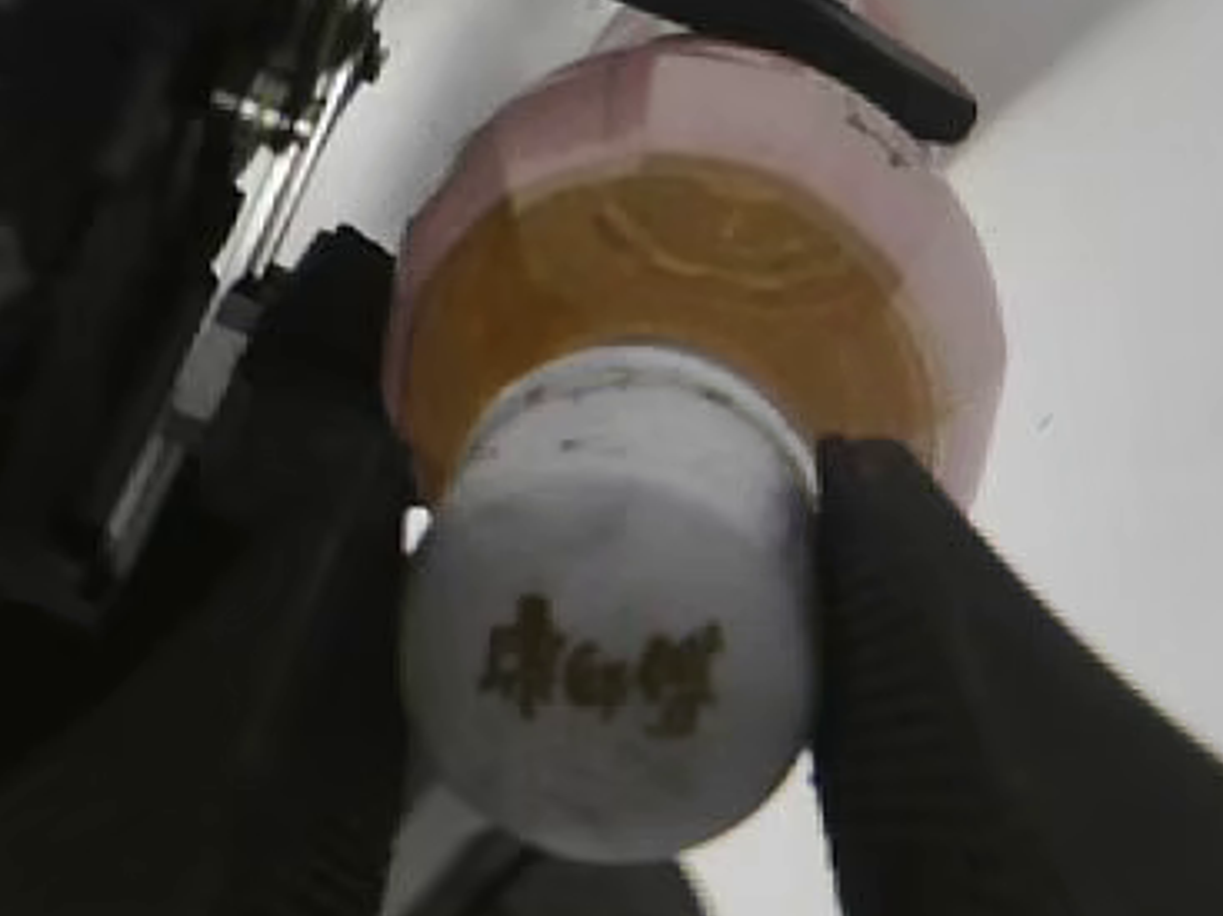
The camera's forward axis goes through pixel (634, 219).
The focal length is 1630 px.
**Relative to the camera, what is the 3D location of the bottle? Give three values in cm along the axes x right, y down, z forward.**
0.4, 0.4, 13.5

